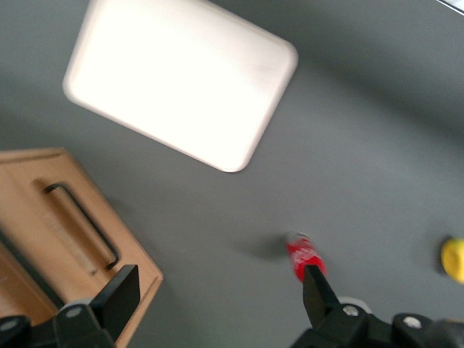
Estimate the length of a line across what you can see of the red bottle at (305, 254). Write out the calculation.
Actual span: about 4.8 cm
Edges: (291, 259), (315, 251)
Span in pixels = sqrt((315 - 291)^2 + (259 - 251)^2) = 25 px
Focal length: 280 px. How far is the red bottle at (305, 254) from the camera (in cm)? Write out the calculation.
Depth = focal length * actual span / span in pixels = 280 * 4.8 / 25 = 53.8 cm
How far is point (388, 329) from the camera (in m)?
0.09
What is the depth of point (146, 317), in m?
0.63
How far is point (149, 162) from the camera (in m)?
0.57
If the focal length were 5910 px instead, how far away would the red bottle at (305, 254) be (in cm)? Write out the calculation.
Depth = focal length * actual span / span in pixels = 5910 * 4.8 / 25 = 1134.7 cm
